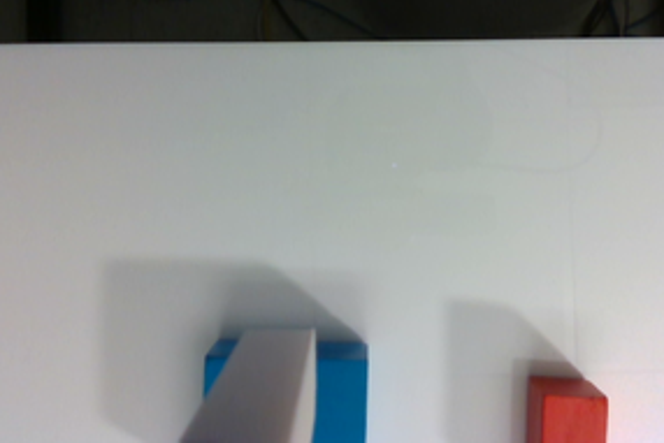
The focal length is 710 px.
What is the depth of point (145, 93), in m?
0.331
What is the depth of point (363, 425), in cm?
30.4
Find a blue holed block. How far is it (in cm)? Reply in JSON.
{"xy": [342, 360], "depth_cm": 30.4}
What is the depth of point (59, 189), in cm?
33.2
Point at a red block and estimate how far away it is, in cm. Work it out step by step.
Location: (569, 411)
Edges: (528, 409), (607, 409)
Size in pixels = 607 − 528 = 79 px
True size ≈ 3.4 cm
Depth = focal length × true size ÷ size in pixels = 710 × 3.4 ÷ 79 = 30.6 cm
